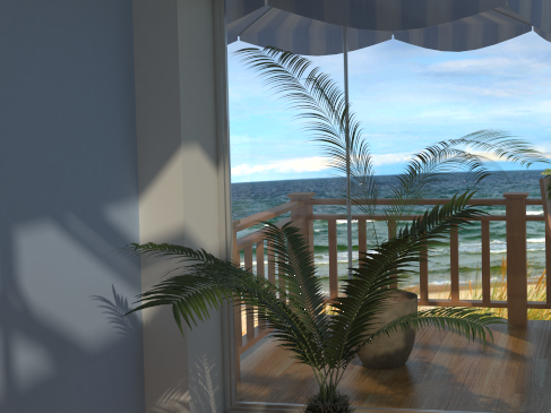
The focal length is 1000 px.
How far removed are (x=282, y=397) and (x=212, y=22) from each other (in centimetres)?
174

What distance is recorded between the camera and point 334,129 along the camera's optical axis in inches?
175

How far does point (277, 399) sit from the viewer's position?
4.68m

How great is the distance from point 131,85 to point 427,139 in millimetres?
1278

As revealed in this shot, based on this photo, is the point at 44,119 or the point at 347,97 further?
the point at 347,97

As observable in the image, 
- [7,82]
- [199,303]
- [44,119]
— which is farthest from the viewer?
[44,119]

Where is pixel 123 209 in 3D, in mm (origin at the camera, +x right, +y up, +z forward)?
(-613, -11, 4189)

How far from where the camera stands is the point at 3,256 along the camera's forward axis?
338cm

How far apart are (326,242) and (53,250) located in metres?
1.32

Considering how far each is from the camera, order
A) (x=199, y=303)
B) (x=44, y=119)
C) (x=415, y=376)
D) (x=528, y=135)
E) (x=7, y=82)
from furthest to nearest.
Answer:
(x=415, y=376), (x=528, y=135), (x=44, y=119), (x=7, y=82), (x=199, y=303)

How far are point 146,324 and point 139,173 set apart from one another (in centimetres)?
64

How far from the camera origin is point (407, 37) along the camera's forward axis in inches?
170

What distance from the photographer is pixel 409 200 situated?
4391 millimetres

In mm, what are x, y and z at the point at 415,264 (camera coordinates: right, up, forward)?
(619, -255, 4411)

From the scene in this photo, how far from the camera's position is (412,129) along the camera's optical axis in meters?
4.35

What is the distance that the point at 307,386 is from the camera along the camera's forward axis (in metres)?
4.63

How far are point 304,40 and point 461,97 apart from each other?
75cm

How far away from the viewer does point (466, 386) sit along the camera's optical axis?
14.4 feet

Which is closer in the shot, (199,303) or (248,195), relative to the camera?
(199,303)

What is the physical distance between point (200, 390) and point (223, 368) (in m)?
0.27

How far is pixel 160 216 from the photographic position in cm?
429

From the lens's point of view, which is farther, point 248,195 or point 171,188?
point 248,195

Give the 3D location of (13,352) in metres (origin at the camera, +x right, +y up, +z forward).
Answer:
(-0.86, -0.48, 3.45)
